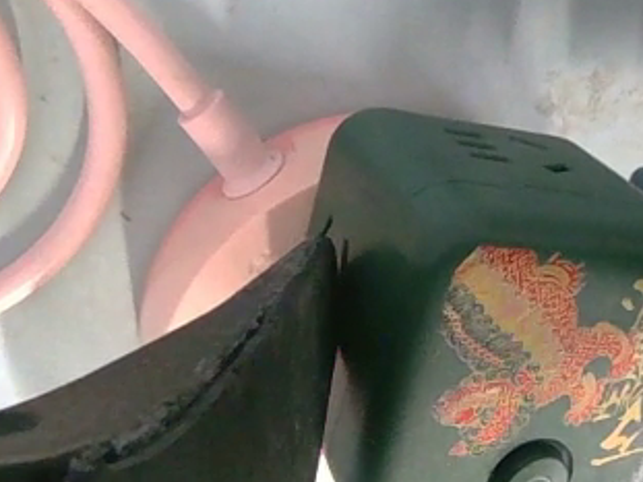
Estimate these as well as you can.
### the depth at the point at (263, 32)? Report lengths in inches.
About 7.5 inches

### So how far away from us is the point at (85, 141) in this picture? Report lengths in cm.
About 19.4 centimetres

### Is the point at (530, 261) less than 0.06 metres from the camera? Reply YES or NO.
NO

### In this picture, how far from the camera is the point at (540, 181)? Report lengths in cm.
About 14.2 centimetres

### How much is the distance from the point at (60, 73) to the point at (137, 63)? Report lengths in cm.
About 1.4 centimetres

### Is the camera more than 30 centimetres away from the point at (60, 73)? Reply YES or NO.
NO

